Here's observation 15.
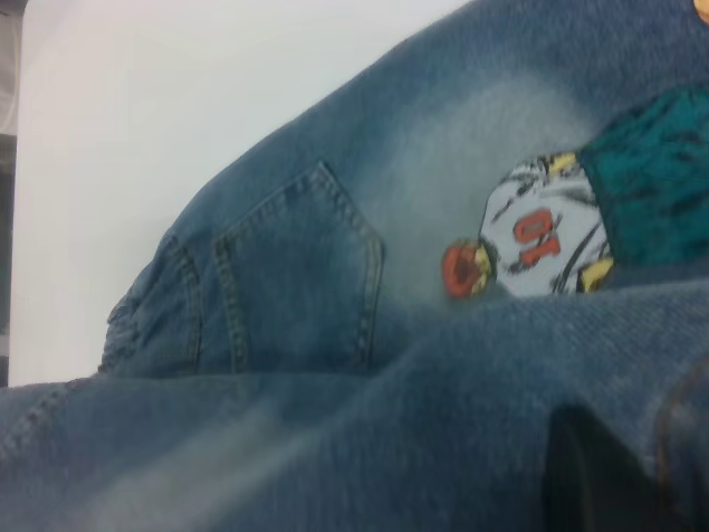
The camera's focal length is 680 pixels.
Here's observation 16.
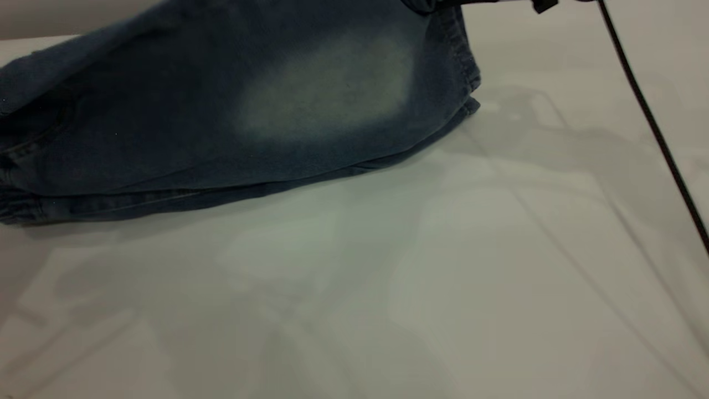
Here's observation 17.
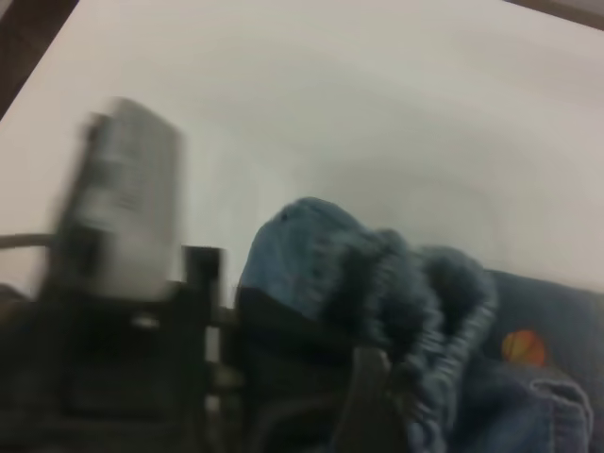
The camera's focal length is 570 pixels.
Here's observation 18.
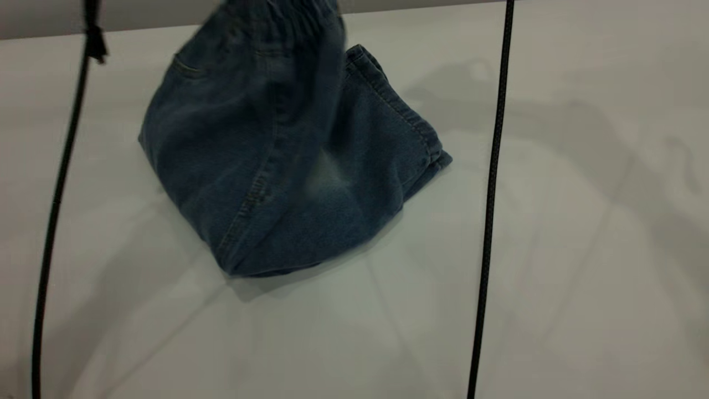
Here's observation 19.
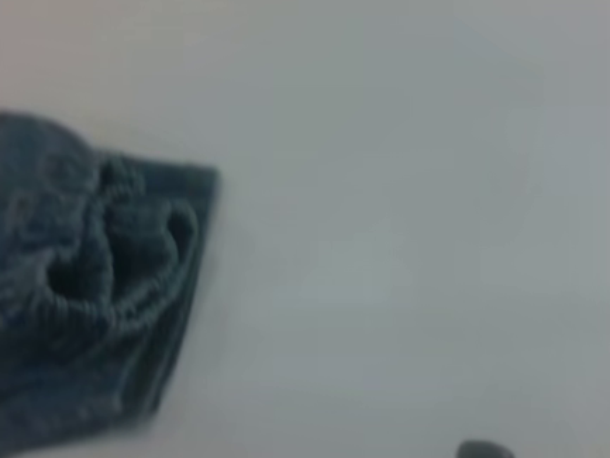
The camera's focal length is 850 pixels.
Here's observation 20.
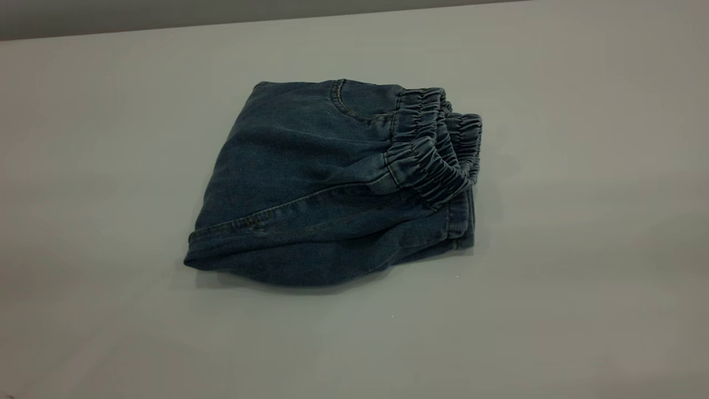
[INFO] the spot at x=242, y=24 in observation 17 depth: 607mm
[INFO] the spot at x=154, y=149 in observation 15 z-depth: 547mm
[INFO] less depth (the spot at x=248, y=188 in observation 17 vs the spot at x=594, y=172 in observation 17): The spot at x=594, y=172 in observation 17
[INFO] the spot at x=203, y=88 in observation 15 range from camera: 496mm
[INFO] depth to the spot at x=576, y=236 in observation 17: 392mm
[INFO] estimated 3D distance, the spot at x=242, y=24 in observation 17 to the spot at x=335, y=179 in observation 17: 227mm
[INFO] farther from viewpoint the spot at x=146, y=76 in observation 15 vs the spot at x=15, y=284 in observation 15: The spot at x=15, y=284 in observation 15
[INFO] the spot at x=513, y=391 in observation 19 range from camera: 455mm
